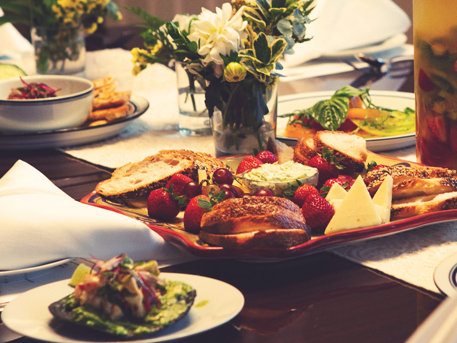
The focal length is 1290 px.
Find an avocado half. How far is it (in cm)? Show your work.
Position in the image: (130, 327)
Edges: (53, 316), (191, 307)
Span in the image = √((191 − 53)² + (316 − 307)²) = 138 px
True span ≈ 10.5 cm
Distance from the camera = focal length × true span / span in the image = 1290 × 10.5 / 138 = 98.2 cm
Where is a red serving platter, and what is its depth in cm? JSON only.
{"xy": [316, 241], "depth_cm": 113.3}
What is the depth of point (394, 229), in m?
1.190
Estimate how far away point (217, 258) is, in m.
1.132
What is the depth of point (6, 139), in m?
1.551
